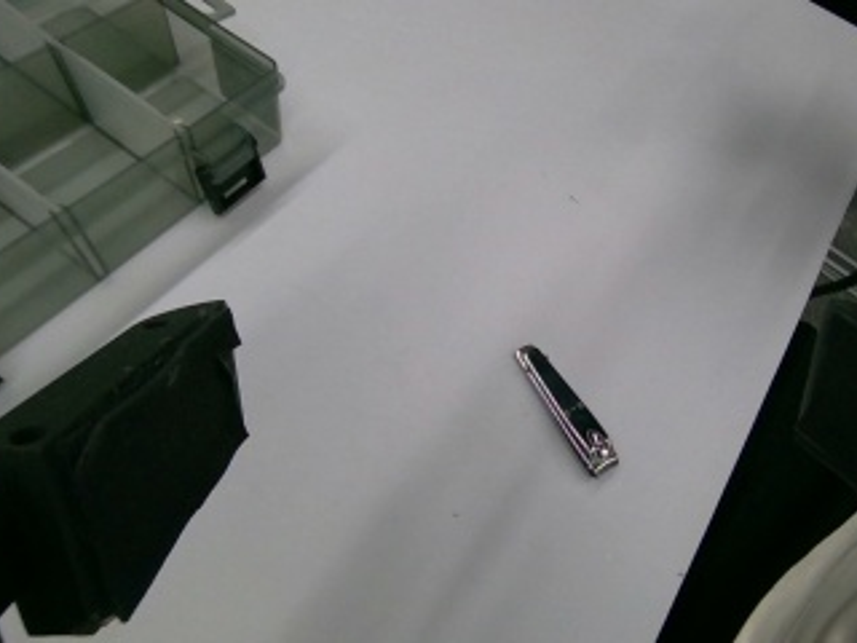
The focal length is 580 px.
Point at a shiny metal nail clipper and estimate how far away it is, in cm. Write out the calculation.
Pixel: (582, 427)
Edge pixels: (529, 347), (607, 468)
Span in pixels = √((607 − 529)² + (468 − 347)²) = 144 px
Real span ≈ 5.6 cm
Distance = focal length × real span / span in pixels = 580 × 5.6 / 144 = 22.6 cm
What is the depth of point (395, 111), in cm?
28.5
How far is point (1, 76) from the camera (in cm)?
20.4
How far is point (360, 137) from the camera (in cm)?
27.3
